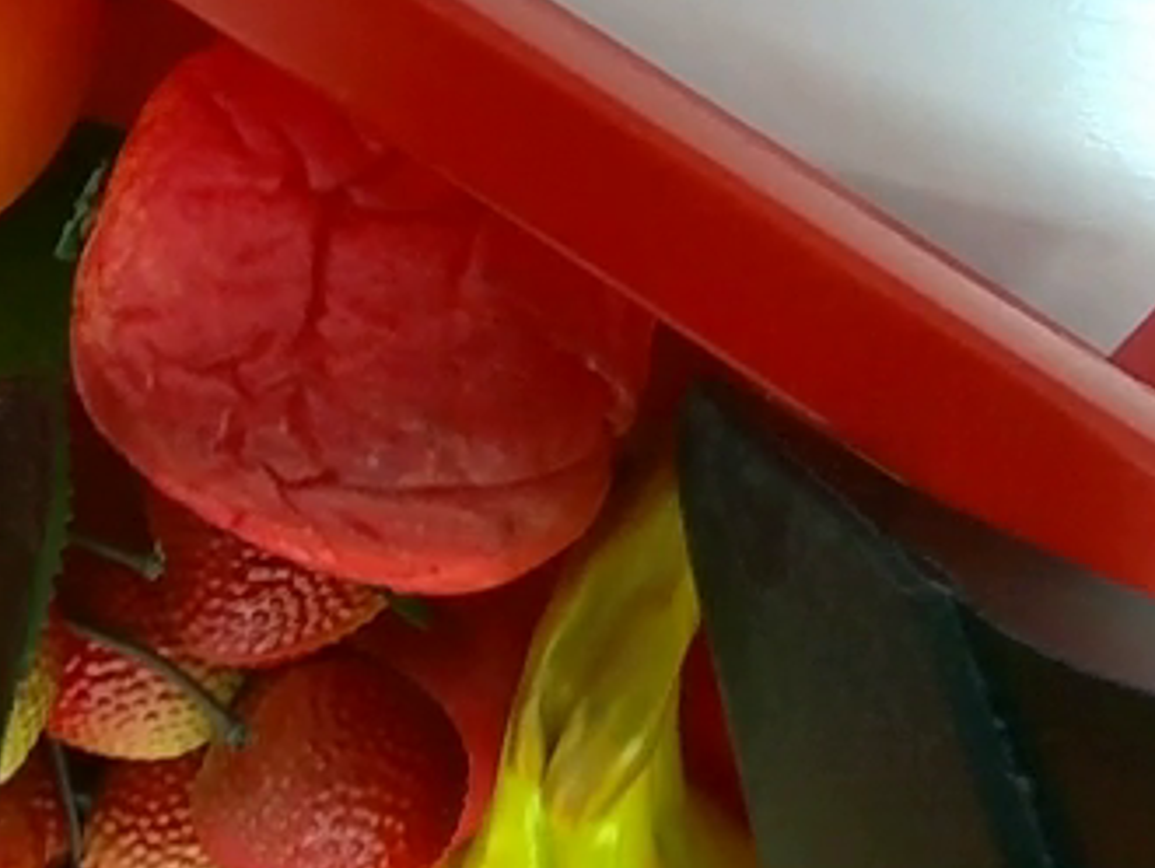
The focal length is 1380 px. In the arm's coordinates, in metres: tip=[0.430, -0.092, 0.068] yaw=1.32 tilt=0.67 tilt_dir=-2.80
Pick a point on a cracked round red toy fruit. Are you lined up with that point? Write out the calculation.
Cracked round red toy fruit: pixel (337, 358)
Where the gripper would land if lowered straight down: (361, 413)
Error right in the picture ≈ 0.003 m
Error up in the picture ≈ 0.012 m
Picture right, in the arm's axes = (cos(yaw), sin(yaw)) = (cos(1.32), sin(1.32)) = (0.248, 0.969)
Picture up, in the arm's axes = (-sin(yaw), cos(yaw)) = (-0.969, 0.248)
Move = error right · picture right + error up · picture up = 0.003 · (0.248, 0.969) + 0.012 · (-0.969, 0.248) = (-0.011, 0.006) m
New position = tip + move = (0.430, -0.092) + (-0.011, 0.006) = (0.419, -0.086) m
Length of the move = √((-0.011)² + 0.006²) = 0.013 m
Lined up (within 0.02 m)? 0.013 < 0.02, so yes
